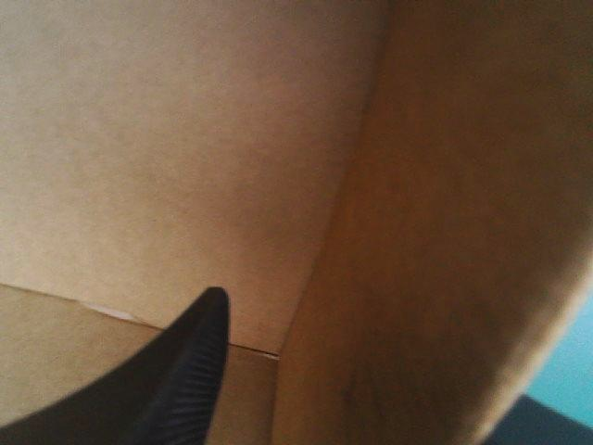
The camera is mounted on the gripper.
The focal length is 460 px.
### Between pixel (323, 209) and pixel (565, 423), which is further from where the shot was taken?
pixel (323, 209)

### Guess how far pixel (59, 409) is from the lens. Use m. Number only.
0.067

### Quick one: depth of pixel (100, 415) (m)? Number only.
0.065

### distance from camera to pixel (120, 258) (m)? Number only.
0.189

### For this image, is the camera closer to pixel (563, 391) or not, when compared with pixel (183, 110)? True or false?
False.

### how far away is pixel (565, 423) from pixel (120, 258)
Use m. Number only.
0.165

